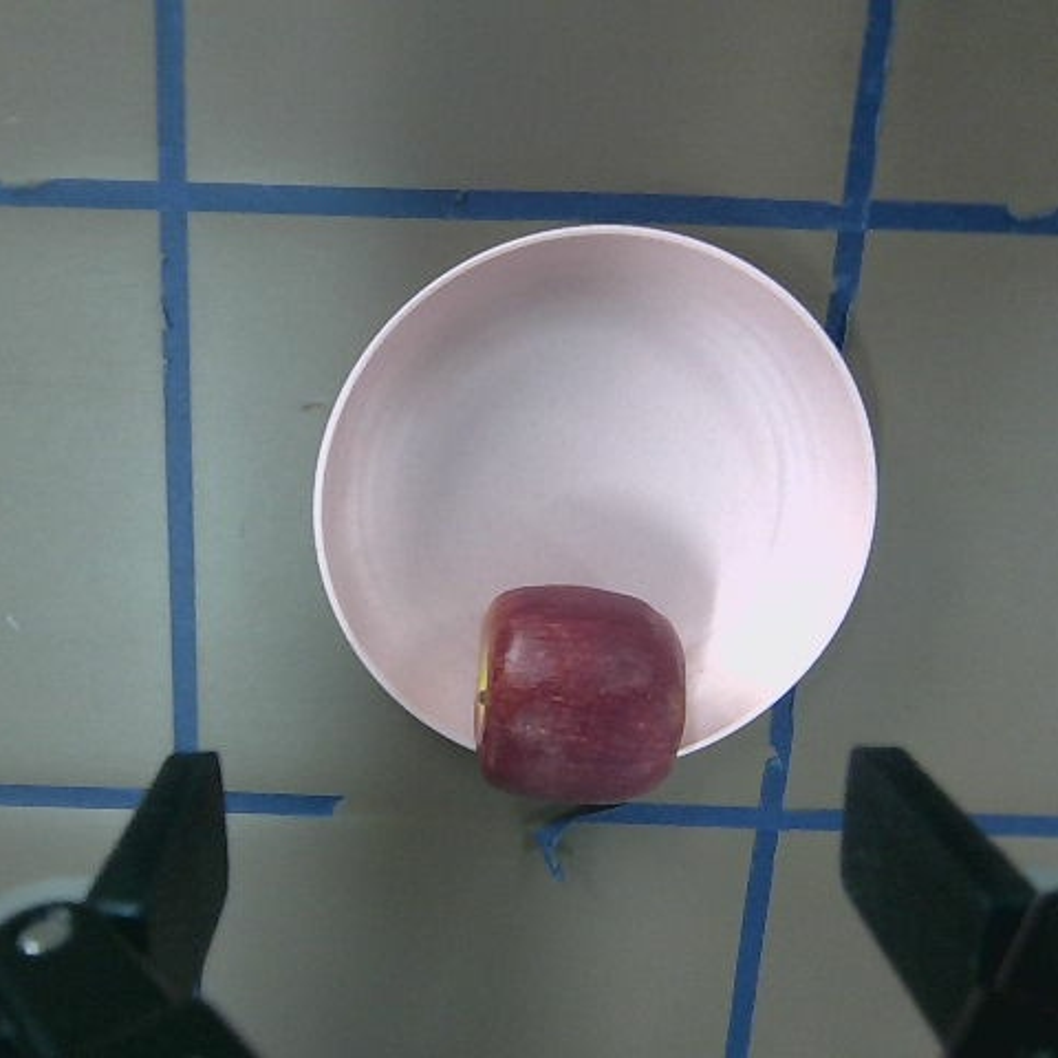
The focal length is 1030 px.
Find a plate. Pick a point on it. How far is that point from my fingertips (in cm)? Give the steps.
Where the fingertips would meet: pixel (531, 775), depth ≈ 15.9 cm
Plate: pixel (613, 444), depth ≈ 38.1 cm
Ahead = object depth - fingertip depth = 38.1 - 15.9 = 22.2 cm
Right of the fingertips ≈ 4.6 cm
Down from the fingertips ≈ -6.8 cm
Total distance = √(ahead² + right² + down²) = √(22.2² + 4.6² + (-6.8)²) = 23.7 cm
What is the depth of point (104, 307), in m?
0.37
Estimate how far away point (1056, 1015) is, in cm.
8.2
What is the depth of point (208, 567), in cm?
39.9
